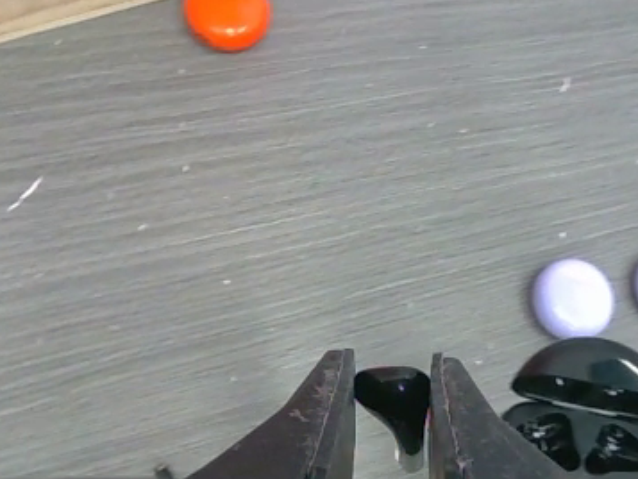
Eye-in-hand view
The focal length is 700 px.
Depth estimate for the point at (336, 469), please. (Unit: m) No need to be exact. The depth is 0.09 meters.
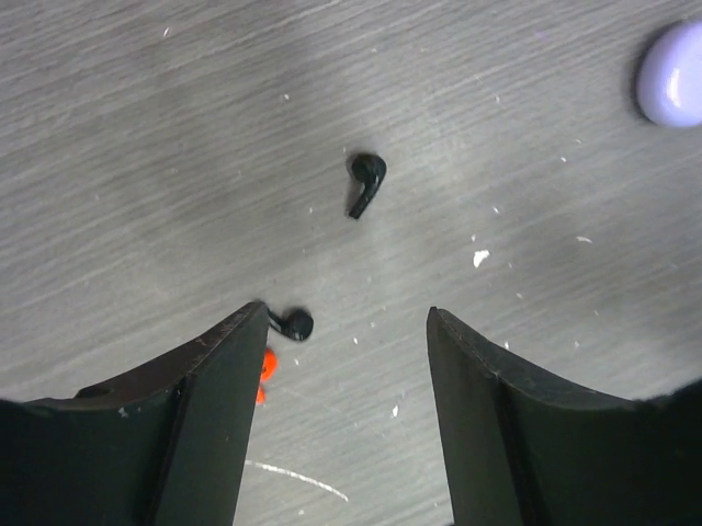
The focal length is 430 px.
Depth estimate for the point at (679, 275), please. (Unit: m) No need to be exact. The depth is 0.27 meters.
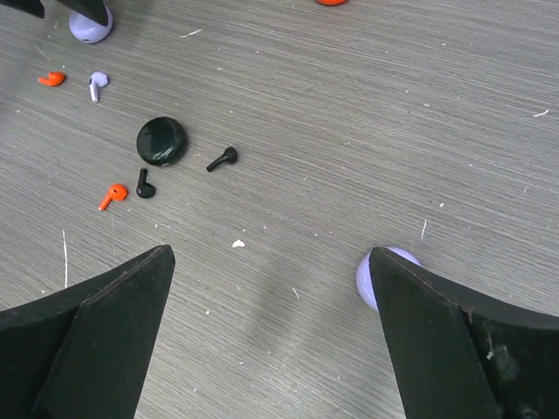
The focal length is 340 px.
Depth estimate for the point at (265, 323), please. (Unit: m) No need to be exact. The depth is 0.28 meters.
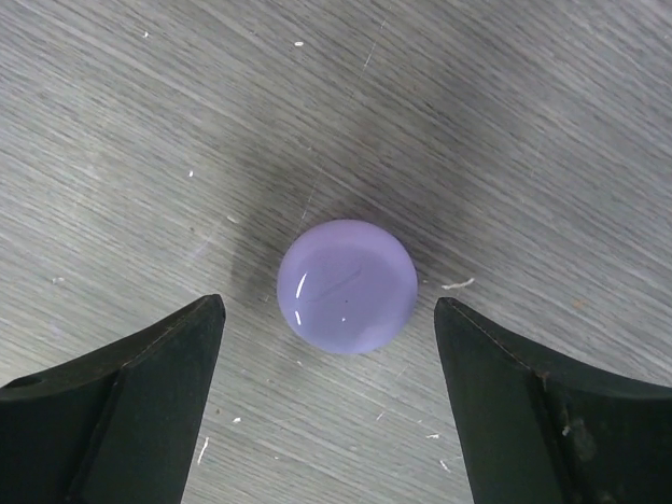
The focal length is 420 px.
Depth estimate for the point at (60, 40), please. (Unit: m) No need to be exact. The depth is 0.14 meters.
